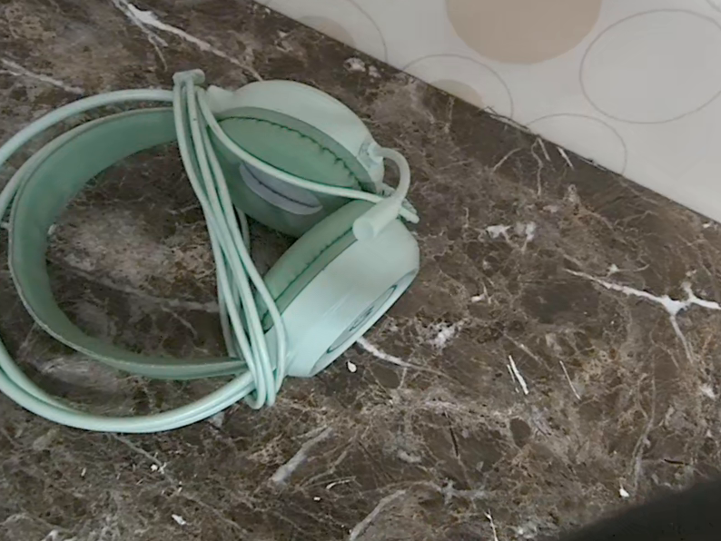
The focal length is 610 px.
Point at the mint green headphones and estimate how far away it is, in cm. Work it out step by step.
Pixel: (284, 158)
Edge pixels: (143, 89), (222, 409)
Size in the image = √((222 - 143)² + (409 - 89)²) = 330 px
Physical size ≈ 17.2 cm
Distance from the camera = focal length · physical size / size in the image = 610 · 17.2 / 330 = 31.8 cm
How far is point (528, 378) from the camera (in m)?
0.42
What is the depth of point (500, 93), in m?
0.48
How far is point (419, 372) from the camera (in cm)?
39.4
